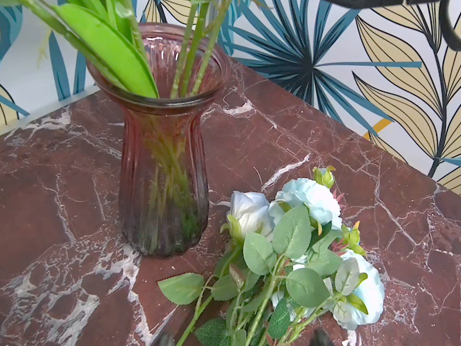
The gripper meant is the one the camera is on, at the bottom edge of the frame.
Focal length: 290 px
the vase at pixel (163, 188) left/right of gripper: left
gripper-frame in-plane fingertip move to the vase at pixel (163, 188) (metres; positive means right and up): (-0.071, -0.039)
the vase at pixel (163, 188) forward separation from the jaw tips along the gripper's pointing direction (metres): 0.168
